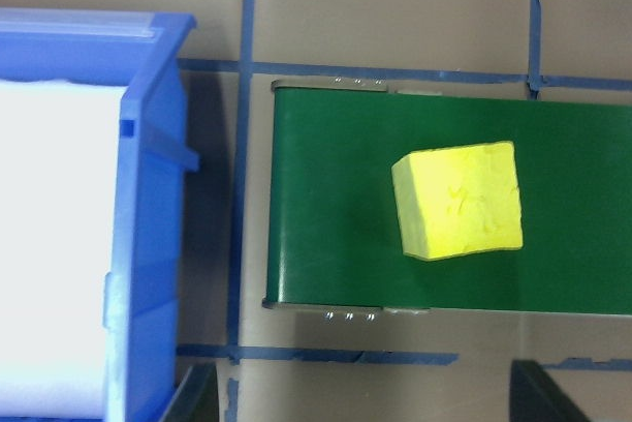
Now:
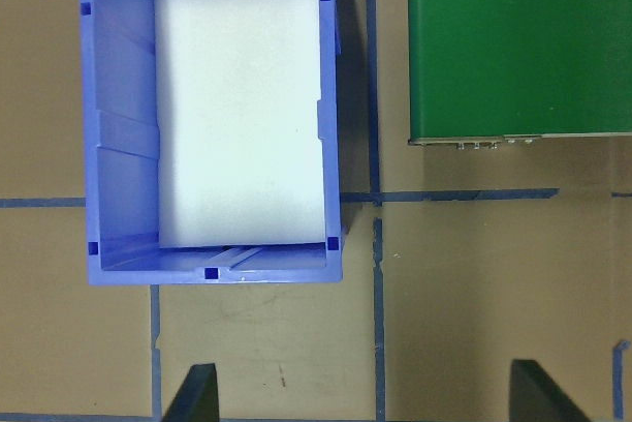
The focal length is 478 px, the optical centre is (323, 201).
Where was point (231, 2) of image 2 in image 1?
[54, 98]
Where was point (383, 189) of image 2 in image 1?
[242, 342]
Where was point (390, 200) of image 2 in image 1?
[251, 356]
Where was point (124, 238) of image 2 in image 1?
out of view
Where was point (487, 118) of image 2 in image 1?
[362, 283]
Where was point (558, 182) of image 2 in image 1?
[457, 346]
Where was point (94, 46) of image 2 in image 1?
out of view
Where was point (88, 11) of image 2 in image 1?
out of view
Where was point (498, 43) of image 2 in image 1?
[380, 189]
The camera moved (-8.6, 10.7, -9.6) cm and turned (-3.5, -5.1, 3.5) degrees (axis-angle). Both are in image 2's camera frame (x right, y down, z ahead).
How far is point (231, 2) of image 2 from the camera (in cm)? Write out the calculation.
Same point in image 1: (54, 98)
Lens distortion: small
Without the rotation = (54, 98) rotated by (3.5, 5.1, -3.5) degrees = (98, 87)
Shift in x = 98 − 231 = -133 px
Pixels from centre = 98 − 323 = -225 px
Depth = (focal length × move right − pixels from centre × move ahead) / shift = (478 × (-8.6) − (-225) × (-9.6)) / (-133) = (-4110.8 − 2160) / (-133) = -6270.8 / (-133) = 47.1 cm
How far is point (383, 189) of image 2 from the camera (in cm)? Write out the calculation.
Same point in image 1: (242, 342)
Lens distortion: small
Without the rotation = (242, 342) rotated by (3.5, 5.1, -3.5) degrees = (294, 313)
Shift in y = 313 − 189 = 124 px
Pixels from centre = 313 − 201 = 112 px
Depth = (focal length × move down − pixels from centre × move ahead) / shift = (478 × 10.7 − 112 × (-9.6)) / 124 = (5114.6 − (-1075.2)) / 124 = 6189.8 / 124 = 49.9 cm
